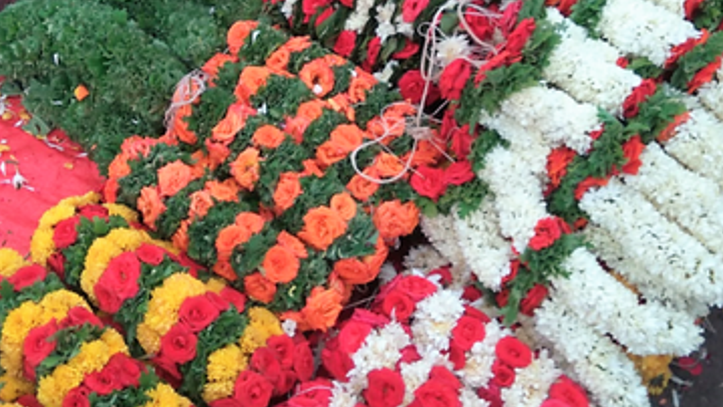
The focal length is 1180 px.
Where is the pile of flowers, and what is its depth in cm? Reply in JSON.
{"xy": [280, 176], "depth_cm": 111.2}
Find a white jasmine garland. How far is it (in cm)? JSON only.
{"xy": [655, 250], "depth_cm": 100.8}
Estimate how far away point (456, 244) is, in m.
1.119
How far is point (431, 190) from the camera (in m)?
1.113
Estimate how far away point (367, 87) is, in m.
1.162
